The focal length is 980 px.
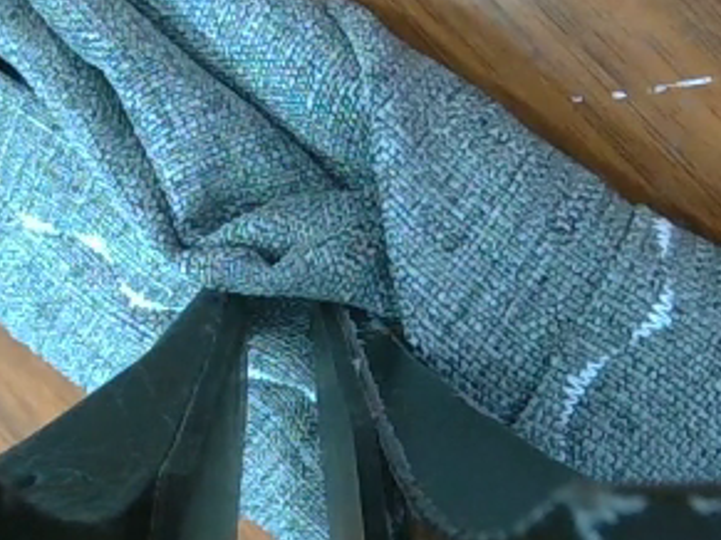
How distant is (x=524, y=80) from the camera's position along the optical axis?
127 mm

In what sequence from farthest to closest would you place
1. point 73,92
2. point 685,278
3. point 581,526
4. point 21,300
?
point 21,300, point 73,92, point 685,278, point 581,526

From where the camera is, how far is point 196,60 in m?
0.134

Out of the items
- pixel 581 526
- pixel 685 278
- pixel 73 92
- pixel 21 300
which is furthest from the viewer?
pixel 21 300

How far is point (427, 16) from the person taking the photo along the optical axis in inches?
5.08

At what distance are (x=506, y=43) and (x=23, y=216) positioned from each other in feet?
0.273

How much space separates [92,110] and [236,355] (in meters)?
0.044

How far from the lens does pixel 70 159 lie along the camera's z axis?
5.77 inches

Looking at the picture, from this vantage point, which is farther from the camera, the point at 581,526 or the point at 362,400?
the point at 362,400

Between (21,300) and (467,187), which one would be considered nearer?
(467,187)

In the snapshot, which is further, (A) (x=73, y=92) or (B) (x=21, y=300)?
(B) (x=21, y=300)

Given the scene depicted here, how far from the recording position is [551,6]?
0.120 metres

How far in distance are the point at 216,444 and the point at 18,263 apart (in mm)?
83

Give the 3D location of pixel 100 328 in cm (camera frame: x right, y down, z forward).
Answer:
(-4.3, 0.9, 16.0)

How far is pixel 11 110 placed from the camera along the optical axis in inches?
5.80

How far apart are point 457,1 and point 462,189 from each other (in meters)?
0.028

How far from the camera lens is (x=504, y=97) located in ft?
0.425

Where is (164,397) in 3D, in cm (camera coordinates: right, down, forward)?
(-1.9, 1.2, 9.6)

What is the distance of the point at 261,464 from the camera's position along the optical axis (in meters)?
0.152

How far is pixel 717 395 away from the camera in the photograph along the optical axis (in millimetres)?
114

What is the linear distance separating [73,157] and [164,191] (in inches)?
0.90

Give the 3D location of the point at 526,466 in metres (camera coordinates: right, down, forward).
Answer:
(0.013, 0.016, 0.081)

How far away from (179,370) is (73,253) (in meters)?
0.061
